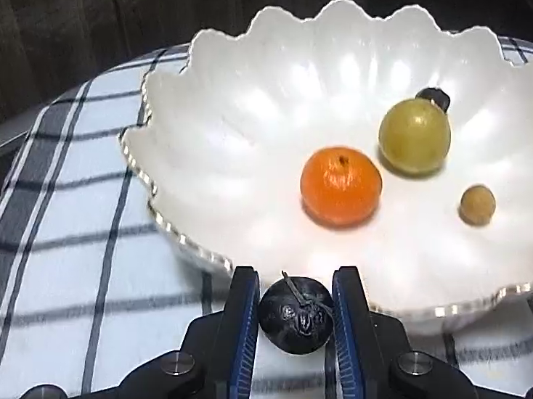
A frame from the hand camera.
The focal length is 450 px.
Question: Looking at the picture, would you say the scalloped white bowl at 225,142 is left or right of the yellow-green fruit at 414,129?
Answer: left

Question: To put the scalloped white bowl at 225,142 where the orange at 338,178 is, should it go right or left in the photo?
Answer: right

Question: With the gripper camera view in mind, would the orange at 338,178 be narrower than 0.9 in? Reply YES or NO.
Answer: NO

